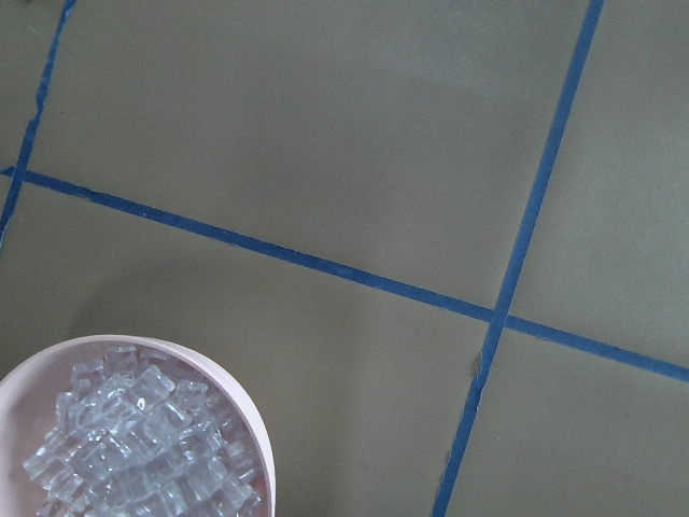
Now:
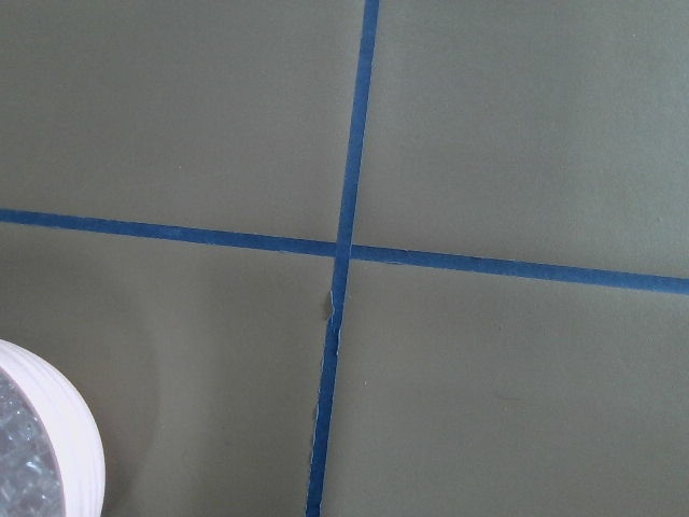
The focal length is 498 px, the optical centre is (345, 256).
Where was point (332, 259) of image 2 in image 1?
[487, 323]
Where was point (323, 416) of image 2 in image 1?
[454, 459]
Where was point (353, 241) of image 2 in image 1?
[510, 312]
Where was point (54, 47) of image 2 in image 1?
[257, 75]
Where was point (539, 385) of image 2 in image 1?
[651, 468]
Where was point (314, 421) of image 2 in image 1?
[446, 462]
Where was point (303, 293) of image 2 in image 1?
[455, 349]
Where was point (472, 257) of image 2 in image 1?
[614, 347]
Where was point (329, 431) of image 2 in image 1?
[458, 473]
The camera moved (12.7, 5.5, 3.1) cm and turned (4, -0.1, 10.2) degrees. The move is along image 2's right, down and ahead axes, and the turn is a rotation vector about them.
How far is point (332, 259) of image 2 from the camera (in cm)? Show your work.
Match in image 1: (487, 323)
Lens distortion: small
Without the rotation = (487, 323) rotated by (-4, 0.1, -10.2) degrees = (502, 332)
Parallax in x = 502 - 332 = 170 px
Pixels from centre = 502 - 345 = 157 px
Depth = (focal length · move right - pixels from centre · move ahead) / parallax = (498 · 12.7 - 157 · 3.1) / 170 = (6324.6 - 486.7) / 170 = 5837.9 / 170 = 34.3 cm
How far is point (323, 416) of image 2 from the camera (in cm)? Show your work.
Match in image 1: (454, 459)
Lens distortion: small
Without the rotation = (454, 459) rotated by (-4, 0.1, -10.2) degrees = (497, 477)
Parallax in x = 497 - 323 = 174 px
Pixels from centre = 497 - 345 = 152 px
Depth = (focal length · move right - pixels from centre · move ahead) / parallax = (498 · 12.7 - 152 · 3.1) / 174 = (6324.6 - 471.2) / 174 = 5853.4 / 174 = 33.6 cm
